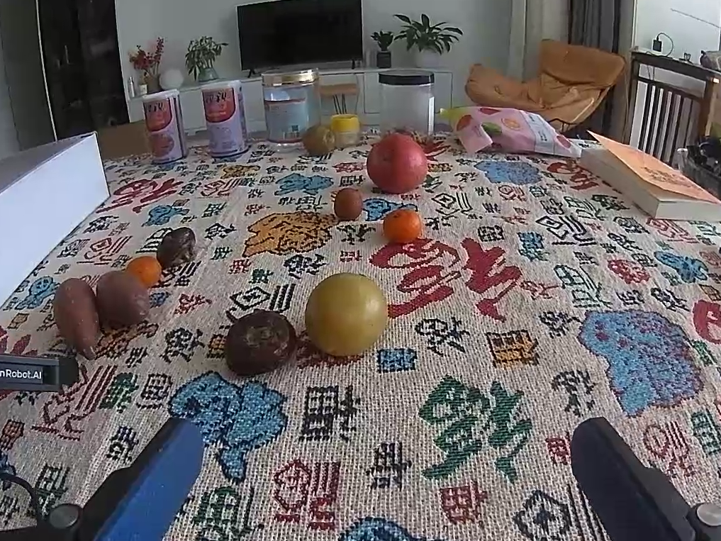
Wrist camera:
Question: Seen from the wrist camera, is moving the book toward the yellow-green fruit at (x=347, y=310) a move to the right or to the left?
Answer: left

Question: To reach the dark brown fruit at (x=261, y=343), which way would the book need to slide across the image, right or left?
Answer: left

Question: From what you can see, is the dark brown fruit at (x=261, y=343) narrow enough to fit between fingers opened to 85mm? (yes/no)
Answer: yes

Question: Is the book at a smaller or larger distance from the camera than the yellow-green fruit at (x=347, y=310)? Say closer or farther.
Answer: farther

